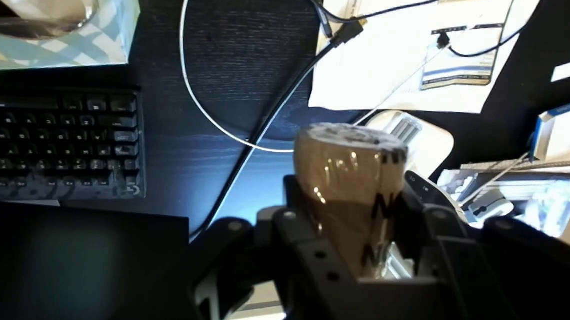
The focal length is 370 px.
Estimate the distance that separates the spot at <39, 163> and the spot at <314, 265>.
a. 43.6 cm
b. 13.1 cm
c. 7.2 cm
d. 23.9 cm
a. 43.6 cm
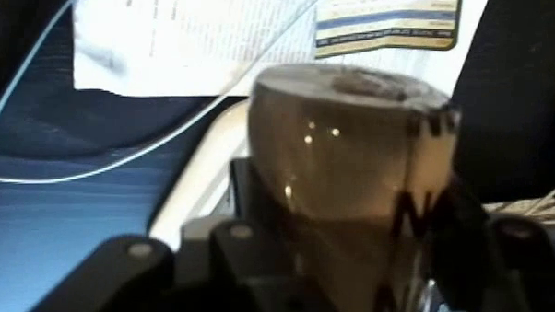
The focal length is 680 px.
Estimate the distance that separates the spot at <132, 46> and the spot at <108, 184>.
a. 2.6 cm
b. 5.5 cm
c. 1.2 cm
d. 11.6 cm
d. 11.6 cm
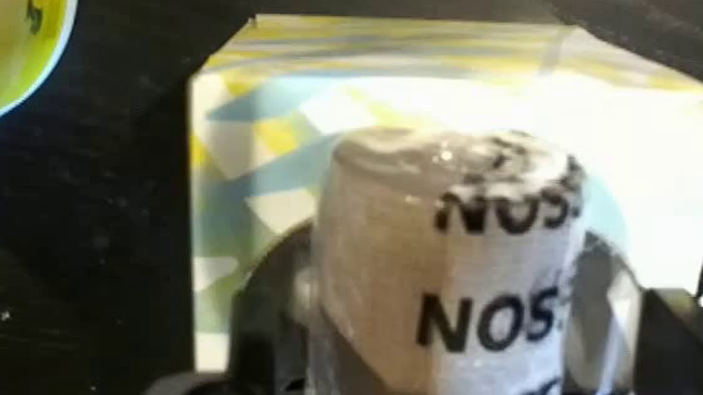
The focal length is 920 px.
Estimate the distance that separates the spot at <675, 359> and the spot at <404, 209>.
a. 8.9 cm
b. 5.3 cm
b. 5.3 cm
